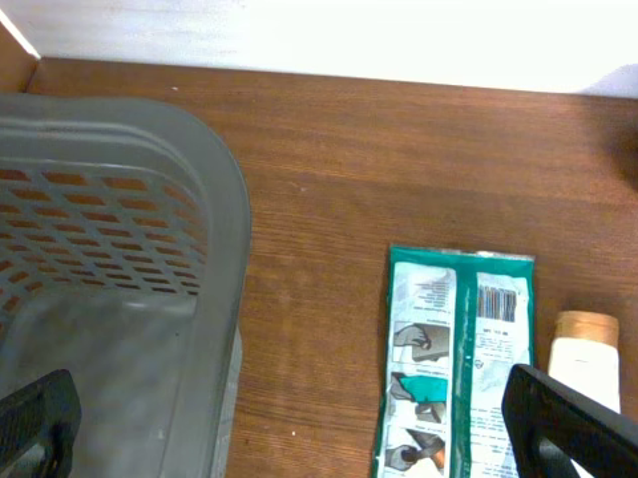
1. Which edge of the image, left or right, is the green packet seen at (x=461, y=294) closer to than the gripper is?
right
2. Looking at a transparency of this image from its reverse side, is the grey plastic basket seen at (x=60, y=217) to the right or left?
right
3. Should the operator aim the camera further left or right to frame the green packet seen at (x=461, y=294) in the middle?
right
